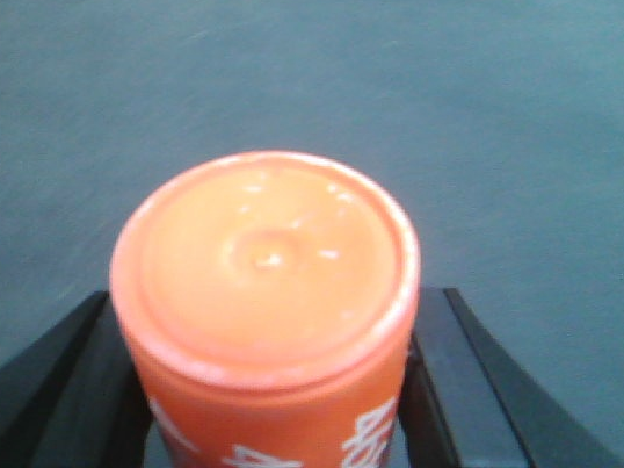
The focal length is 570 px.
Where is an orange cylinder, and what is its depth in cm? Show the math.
Pixel: (265, 273)
Edges: (115, 309), (415, 309)
Apparent size = 415 - 115 = 300 px
Actual size: about 4.3 cm
Distance = focal length * actual size / apparent size = 570 * 4.3 / 300 = 8.2 cm
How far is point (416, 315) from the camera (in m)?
0.10
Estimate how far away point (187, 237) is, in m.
0.09
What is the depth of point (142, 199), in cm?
30.4
